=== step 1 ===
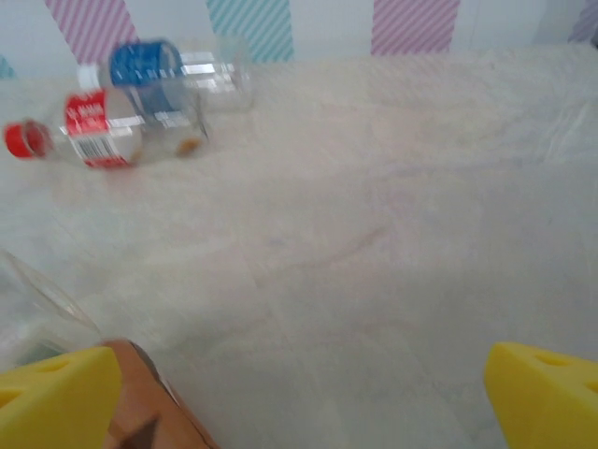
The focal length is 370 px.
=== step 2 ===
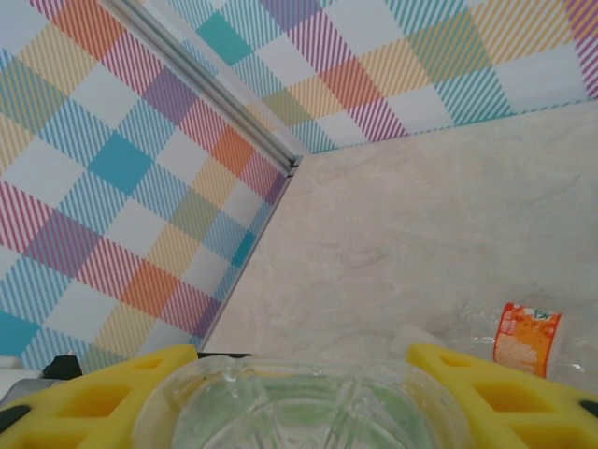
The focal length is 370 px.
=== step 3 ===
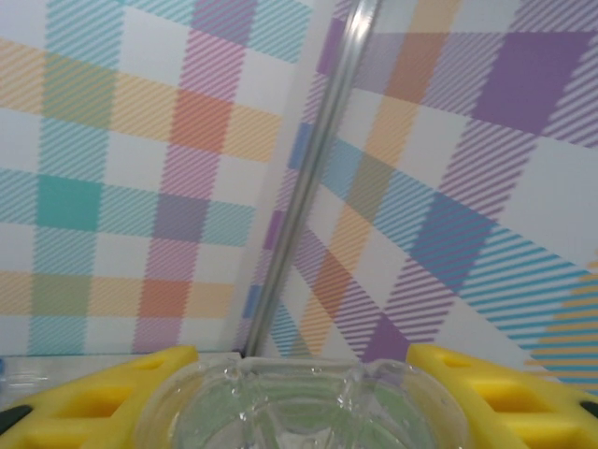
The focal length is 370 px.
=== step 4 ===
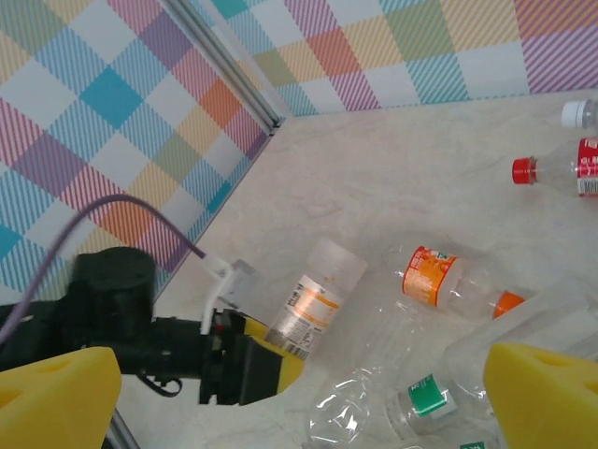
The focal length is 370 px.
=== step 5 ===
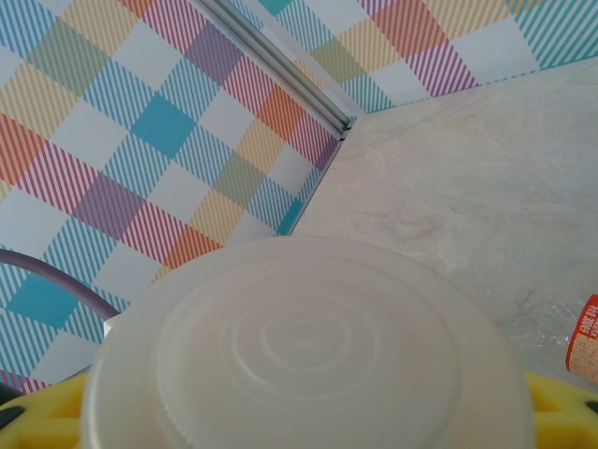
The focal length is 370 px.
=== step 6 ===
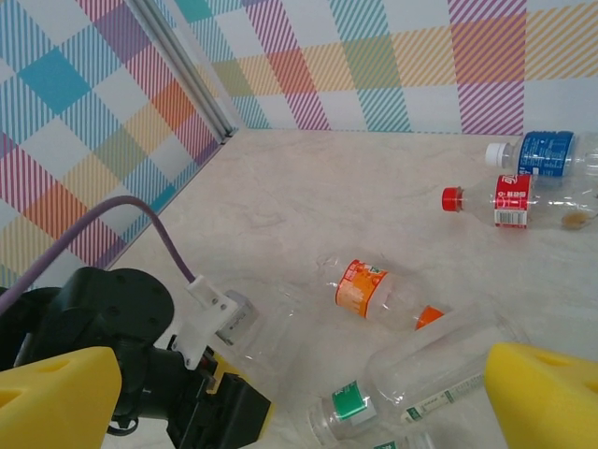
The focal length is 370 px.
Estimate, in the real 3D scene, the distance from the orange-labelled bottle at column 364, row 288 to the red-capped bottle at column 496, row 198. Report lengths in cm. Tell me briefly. Close to 17.8 cm.
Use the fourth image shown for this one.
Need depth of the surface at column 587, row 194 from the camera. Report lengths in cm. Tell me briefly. Its depth is about 37.1 cm.
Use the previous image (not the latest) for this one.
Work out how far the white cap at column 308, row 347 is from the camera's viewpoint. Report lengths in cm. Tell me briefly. It's 6.9 cm away.
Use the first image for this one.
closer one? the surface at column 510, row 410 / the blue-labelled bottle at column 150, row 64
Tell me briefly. Should be the surface at column 510, row 410.
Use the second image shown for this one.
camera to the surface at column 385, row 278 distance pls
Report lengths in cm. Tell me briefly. Maybe 50.7 cm.
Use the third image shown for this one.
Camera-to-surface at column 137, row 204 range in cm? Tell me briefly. Roughly 62.0 cm.
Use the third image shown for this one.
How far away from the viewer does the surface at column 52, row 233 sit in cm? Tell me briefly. Somewhere near 59.0 cm.
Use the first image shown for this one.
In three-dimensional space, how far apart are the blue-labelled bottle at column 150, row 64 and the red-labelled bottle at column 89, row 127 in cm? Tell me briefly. Approximately 8.3 cm.
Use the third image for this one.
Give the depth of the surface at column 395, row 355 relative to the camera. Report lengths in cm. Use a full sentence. The camera is 46.3 cm from the surface at column 395, row 355.
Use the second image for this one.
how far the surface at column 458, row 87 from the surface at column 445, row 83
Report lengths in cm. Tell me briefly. 1.9 cm or so.
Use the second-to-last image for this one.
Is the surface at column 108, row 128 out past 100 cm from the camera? No
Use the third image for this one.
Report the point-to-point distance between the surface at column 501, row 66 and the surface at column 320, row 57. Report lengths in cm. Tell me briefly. I get 32.2 cm.
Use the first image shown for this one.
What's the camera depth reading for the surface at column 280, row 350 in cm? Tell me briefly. Roughly 20.5 cm from the viewpoint.
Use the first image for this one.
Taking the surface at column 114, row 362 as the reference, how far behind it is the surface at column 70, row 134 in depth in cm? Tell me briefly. The surface at column 70, row 134 is farther by 18.0 cm.
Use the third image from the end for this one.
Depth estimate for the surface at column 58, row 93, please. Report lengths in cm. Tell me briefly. 65.8 cm.
